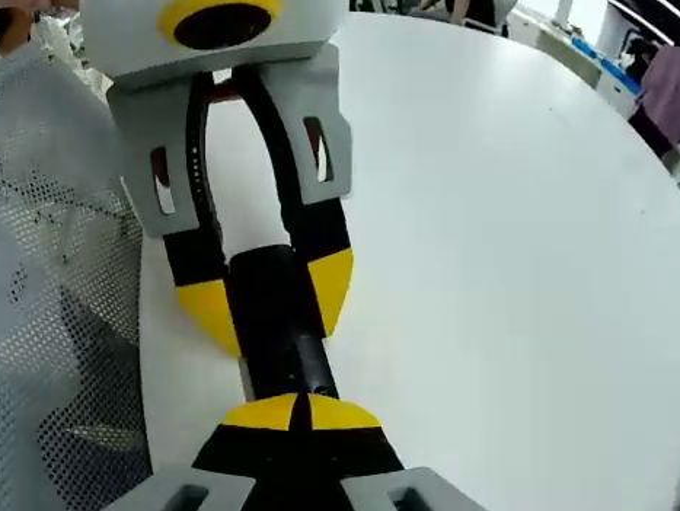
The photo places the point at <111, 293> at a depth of 15.8 centimeters.
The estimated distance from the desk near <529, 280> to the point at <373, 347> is 13.2 centimeters.
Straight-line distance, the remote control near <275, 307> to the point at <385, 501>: 11.9 centimeters.
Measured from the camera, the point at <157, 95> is 8.7 centimeters away.
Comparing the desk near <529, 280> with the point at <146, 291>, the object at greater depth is the desk near <529, 280>.
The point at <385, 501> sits 4.8 centimeters from the camera.
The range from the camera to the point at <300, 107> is 11.0 centimeters.
